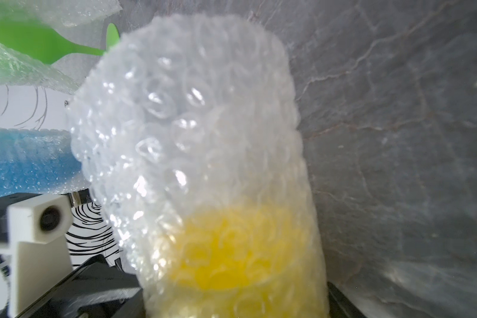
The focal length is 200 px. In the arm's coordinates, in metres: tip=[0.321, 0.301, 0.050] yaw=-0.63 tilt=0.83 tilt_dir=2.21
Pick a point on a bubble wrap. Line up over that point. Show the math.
Bubble wrap: at (9, 161)
Where the gripper would land: (239, 293)
Gap right in the picture ≈ -0.284 m
Gap up in the picture ≈ 0.033 m
Picture right, in the arm's axes = (cos(yaw), sin(yaw)) = (cos(-0.63), sin(-0.63)) = (0.808, -0.589)
Picture up, in the arm's axes = (-sin(yaw), cos(yaw)) = (0.589, 0.808)
Move = gap right · picture right + gap up · picture up = -0.284 · (0.808, -0.589) + 0.033 · (0.589, 0.808) = (-0.210, 0.194) m
Goal = tip + move = (0.321, 0.301) + (-0.210, 0.194) = (0.111, 0.495) m
Distance to move = √((-0.210)² + 0.194²) = 0.286 m
Lined up to begin with (within 0.02 m)? 0.286 ≥ 0.02, so no
